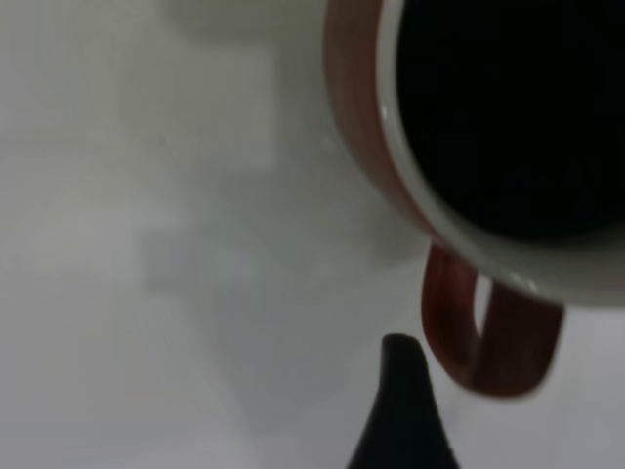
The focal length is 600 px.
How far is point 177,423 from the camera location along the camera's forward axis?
22.7 centimetres

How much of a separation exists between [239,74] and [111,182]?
0.183 ft

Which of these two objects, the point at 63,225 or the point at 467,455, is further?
the point at 467,455

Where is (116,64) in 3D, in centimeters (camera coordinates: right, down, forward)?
(-6.4, -5.6, 19.0)

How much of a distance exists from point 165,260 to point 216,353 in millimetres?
39

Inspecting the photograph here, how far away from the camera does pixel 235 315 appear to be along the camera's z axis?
21.4 cm

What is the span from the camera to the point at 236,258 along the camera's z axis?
208 mm

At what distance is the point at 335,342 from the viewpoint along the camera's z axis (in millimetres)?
217

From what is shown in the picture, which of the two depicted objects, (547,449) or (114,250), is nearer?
(114,250)

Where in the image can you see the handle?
(488,332)

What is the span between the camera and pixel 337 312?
0.702ft

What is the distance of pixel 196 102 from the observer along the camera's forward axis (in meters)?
0.193

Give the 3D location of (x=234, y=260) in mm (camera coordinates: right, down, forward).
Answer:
(-29, 7, 208)

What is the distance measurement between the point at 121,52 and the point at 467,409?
17.3 centimetres

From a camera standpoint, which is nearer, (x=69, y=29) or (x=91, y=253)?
(x=69, y=29)

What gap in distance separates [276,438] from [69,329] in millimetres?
86

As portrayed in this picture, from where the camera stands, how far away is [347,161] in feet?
0.651

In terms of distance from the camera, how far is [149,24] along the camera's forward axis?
0.613 ft
